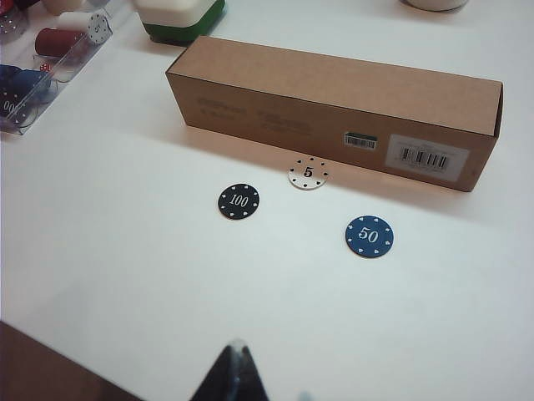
The box at x=425, y=125 appears at a camera distance of 0.291 metres.
The white chip at x=309, y=173 appears at a camera distance of 0.357 metres.
The off-center distance of the white chip at x=309, y=173 from the gripper centerline is 0.039 metres right.
Centering the tool tip on the box at x=425, y=125 calls for a sideways translation of 0.122 metres right.
